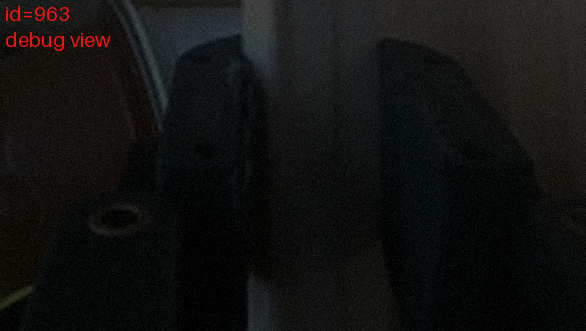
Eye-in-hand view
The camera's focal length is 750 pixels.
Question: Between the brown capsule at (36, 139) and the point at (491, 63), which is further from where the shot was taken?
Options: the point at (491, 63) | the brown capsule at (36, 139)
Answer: the point at (491, 63)

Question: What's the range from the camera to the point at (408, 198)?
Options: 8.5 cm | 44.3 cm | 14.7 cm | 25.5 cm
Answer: 8.5 cm

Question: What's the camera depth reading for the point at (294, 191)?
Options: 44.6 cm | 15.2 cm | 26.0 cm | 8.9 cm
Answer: 8.9 cm

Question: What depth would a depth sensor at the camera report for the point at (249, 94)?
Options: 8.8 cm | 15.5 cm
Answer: 8.8 cm

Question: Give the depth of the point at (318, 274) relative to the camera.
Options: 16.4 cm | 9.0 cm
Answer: 9.0 cm

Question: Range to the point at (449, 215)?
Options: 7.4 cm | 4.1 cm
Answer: 7.4 cm

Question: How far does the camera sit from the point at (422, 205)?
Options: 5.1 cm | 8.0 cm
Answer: 8.0 cm

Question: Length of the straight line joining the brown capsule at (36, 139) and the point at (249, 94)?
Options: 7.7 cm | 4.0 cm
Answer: 4.0 cm

